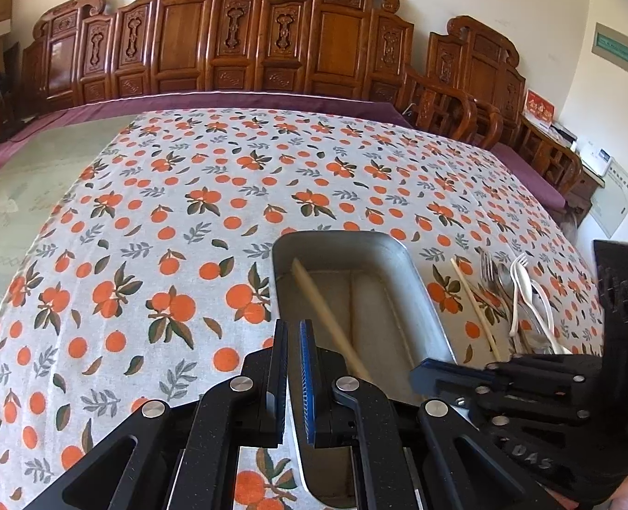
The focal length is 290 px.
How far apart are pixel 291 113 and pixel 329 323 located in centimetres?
52.7

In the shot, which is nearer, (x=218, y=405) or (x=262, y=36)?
(x=218, y=405)

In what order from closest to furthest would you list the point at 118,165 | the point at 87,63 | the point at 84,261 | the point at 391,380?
1. the point at 391,380
2. the point at 84,261
3. the point at 118,165
4. the point at 87,63

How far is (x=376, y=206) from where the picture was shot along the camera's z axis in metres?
0.386

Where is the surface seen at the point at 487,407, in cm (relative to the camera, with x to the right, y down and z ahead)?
(8.7, 7.4, 10.7)

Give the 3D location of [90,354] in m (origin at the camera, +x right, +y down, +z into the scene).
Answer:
(-0.190, 0.086, 0.177)

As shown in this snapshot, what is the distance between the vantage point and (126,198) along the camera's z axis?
0.317m

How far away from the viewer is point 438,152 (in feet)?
1.952

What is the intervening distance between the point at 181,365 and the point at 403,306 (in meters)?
0.200

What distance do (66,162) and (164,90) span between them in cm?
89.1

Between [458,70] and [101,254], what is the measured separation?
1.614 metres

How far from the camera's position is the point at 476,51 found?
1.029m

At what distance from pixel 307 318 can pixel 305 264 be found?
5.2cm

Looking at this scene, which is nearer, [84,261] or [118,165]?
[84,261]

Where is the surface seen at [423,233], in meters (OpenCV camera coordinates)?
(0.146, -0.028, 0.361)

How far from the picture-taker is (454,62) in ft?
3.544

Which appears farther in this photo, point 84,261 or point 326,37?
point 326,37

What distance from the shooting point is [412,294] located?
0.236m

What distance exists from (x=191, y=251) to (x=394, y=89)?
1283 mm

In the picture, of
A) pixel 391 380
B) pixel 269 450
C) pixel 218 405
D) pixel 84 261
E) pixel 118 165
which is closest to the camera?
pixel 218 405

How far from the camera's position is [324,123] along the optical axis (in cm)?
58.1

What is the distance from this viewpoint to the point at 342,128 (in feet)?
1.883

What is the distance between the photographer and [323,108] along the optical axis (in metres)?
0.992
